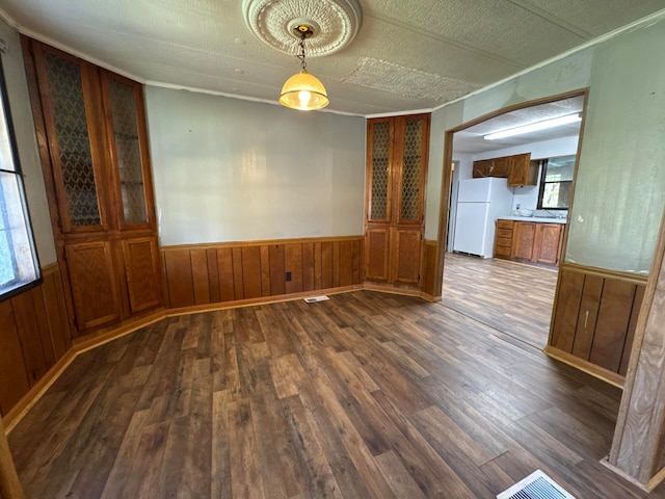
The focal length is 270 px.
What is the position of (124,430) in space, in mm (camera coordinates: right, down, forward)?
(-1209, 1052, 1563)

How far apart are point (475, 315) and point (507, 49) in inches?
103

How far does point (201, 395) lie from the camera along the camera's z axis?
186 cm

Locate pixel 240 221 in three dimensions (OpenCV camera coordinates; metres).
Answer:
(-1.16, -0.35, 3.39)

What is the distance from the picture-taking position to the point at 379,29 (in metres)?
1.91

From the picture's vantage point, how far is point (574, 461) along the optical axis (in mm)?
1390

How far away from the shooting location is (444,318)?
3.13m

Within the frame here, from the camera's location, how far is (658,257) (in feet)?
3.90

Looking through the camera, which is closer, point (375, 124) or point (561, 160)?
point (375, 124)

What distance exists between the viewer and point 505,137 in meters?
5.18

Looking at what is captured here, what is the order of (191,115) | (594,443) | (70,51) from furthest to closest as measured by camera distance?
(191,115) > (70,51) > (594,443)

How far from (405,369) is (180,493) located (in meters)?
1.59

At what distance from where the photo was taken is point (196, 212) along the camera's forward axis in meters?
3.18

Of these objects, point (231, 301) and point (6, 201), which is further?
point (231, 301)

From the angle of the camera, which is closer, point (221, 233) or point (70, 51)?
point (70, 51)

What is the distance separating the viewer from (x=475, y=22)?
181 centimetres

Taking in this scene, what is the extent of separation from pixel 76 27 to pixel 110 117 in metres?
0.77

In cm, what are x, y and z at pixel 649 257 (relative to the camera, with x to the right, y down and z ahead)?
(216, 5, 183)

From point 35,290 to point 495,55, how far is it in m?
3.94

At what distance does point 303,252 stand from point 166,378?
215 cm

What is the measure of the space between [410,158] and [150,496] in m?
3.96

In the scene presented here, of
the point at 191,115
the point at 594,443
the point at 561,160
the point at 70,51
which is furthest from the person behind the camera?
the point at 561,160

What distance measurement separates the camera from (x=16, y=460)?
1.37 meters
